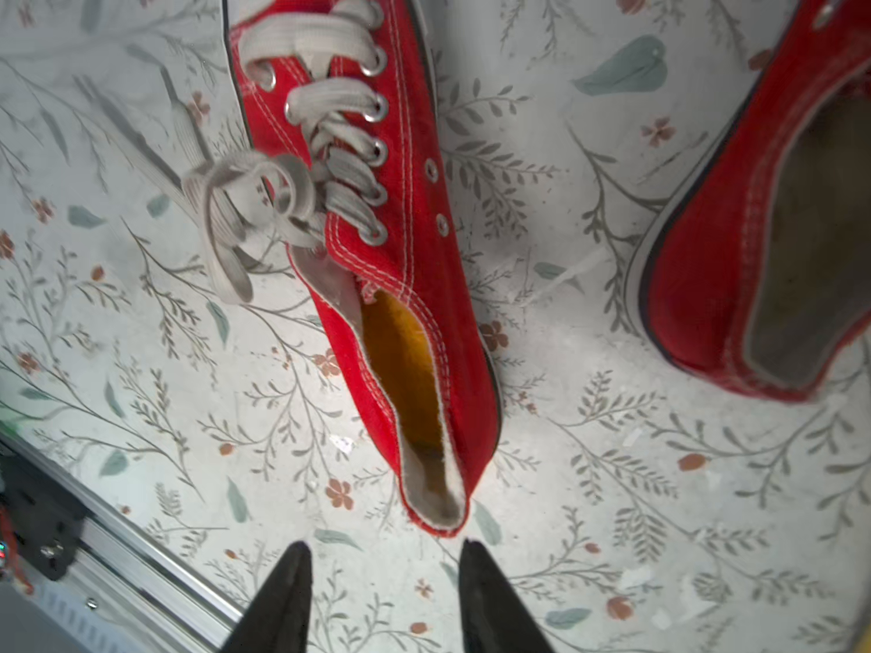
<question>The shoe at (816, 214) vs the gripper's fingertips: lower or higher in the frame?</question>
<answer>Higher.</answer>
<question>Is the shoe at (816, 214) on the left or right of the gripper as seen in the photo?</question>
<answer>Right.</answer>
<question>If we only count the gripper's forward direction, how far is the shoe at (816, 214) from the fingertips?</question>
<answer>3.6 in.</answer>
